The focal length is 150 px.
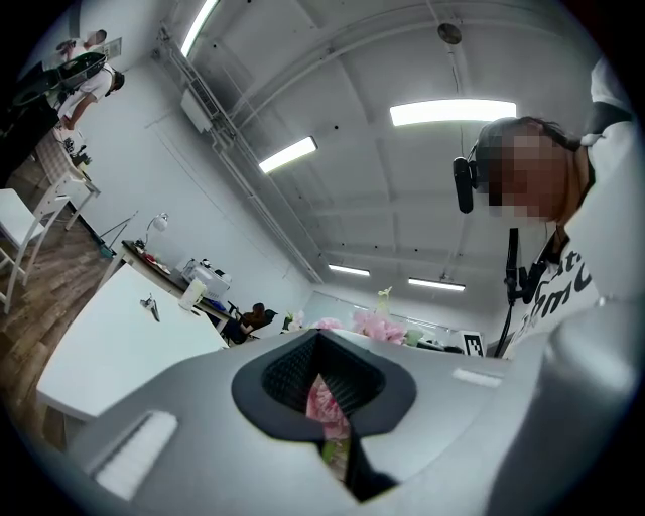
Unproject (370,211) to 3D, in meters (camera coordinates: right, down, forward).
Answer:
(1.106, -0.980, 3.136)

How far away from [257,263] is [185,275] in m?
2.60

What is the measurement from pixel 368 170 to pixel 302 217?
2.60 metres

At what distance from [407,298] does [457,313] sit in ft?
4.75

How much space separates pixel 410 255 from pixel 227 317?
4.07 metres

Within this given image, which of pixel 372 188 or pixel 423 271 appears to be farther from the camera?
pixel 423 271

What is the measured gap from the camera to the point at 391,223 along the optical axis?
10.573 ft

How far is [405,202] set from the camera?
2656 mm

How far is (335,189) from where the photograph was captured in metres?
3.30

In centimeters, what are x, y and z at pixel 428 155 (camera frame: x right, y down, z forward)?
(169.5, -156.0, 180.3)

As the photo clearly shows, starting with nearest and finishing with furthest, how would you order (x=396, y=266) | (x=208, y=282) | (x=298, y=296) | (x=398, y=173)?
1. (x=208, y=282)
2. (x=398, y=173)
3. (x=396, y=266)
4. (x=298, y=296)

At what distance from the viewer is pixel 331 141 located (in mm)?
2358

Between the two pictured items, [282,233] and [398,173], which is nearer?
[398,173]

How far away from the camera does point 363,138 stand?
81.94 inches

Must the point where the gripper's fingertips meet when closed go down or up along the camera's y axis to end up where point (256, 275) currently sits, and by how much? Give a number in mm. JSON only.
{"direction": "down", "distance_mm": 470}

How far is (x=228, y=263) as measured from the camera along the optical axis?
10.767ft

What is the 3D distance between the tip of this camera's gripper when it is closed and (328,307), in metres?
5.19

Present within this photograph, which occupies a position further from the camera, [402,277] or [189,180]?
[402,277]

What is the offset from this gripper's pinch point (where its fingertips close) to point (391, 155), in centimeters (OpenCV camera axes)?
(118.8, -172.1, 200.6)

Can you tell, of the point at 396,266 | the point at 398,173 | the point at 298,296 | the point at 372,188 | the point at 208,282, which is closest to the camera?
the point at 208,282

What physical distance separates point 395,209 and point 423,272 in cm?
228.7

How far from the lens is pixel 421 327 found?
337.1cm

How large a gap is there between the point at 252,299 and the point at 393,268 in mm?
4236

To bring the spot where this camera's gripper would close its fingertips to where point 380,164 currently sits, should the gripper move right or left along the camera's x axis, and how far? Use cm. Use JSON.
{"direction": "right", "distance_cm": 105.9}

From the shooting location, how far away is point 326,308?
501.5 centimetres

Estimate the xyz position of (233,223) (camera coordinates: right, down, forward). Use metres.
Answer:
(-2.037, -0.786, 3.301)

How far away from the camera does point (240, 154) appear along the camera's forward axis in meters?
3.00
